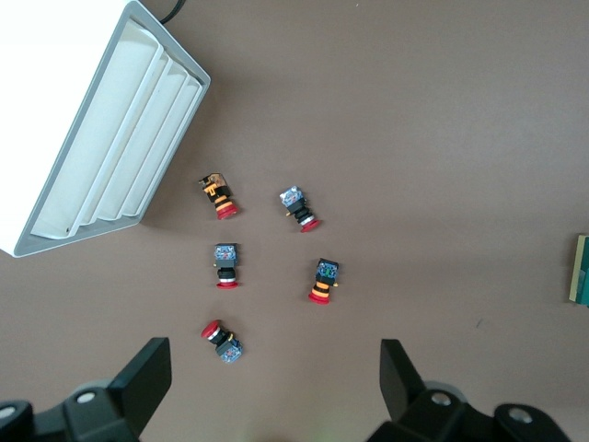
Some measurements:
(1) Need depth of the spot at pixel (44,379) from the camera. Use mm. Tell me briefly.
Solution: The spot at pixel (44,379) is at a depth of 688 mm.
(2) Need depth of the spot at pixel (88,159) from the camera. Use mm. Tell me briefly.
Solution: The spot at pixel (88,159) is at a depth of 400 mm.
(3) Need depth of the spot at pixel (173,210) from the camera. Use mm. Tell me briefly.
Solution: The spot at pixel (173,210) is at a depth of 640 mm.
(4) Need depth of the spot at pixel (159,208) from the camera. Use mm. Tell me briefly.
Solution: The spot at pixel (159,208) is at a depth of 639 mm.
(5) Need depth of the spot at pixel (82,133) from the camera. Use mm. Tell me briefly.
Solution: The spot at pixel (82,133) is at a depth of 369 mm.
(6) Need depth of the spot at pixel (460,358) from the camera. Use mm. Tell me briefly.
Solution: The spot at pixel (460,358) is at a depth of 669 mm.
